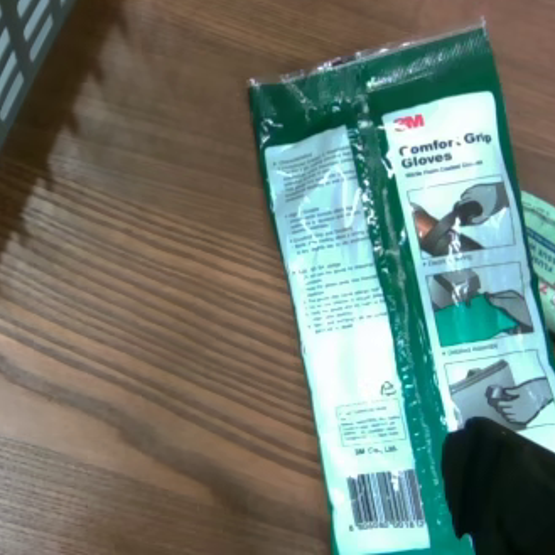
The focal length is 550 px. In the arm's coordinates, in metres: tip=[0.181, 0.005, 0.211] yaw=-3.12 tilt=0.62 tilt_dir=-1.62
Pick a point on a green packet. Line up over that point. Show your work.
Green packet: at (400, 385)
Going straight down, the gripper lands at: (175, 372)
Error right in the picture ~ 0.126 m
Error up in the picture ~ -0.006 m
Picture right, in the arm's axes = (cos(yaw), sin(yaw)) = (cos(-3.12), sin(-3.12)) = (-1.000, -0.022)
Picture up, in the arm's axes = (-sin(yaw), cos(yaw)) = (0.022, -1.000)
Move = error right * picture right + error up * picture up = 0.126 * (-1.000, -0.022) + (-0.006) * (0.022, -1.000) = (-0.126, 0.003) m
Target = tip + move = (0.181, 0.005) + (-0.126, 0.003) = (0.055, 0.008) m
Distance to move = sqrt((-0.126)**2 + 0.003**2) = 0.126 m
Lined up before moving (within 0.02 m)? 0.126 >= 0.02, so no
